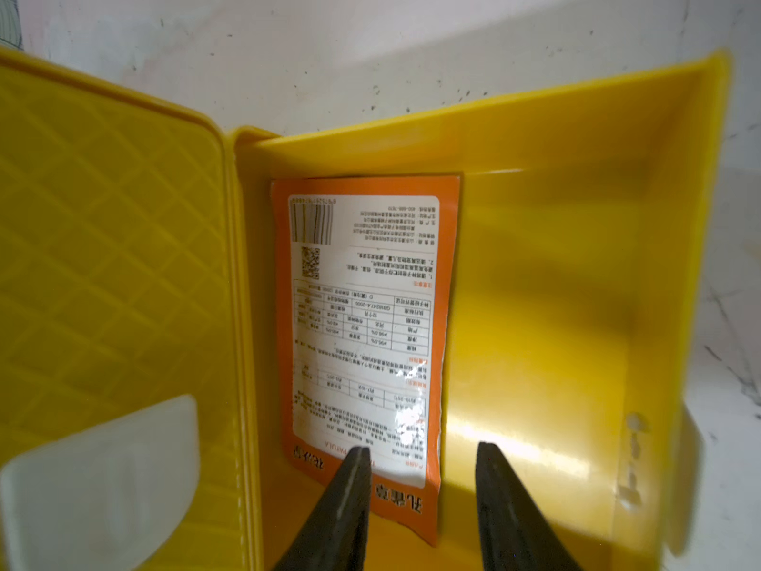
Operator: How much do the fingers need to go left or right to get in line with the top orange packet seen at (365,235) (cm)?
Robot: left: 3.0
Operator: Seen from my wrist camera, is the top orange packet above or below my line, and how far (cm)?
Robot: up: 3.3
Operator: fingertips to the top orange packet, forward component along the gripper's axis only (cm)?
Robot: 9.6
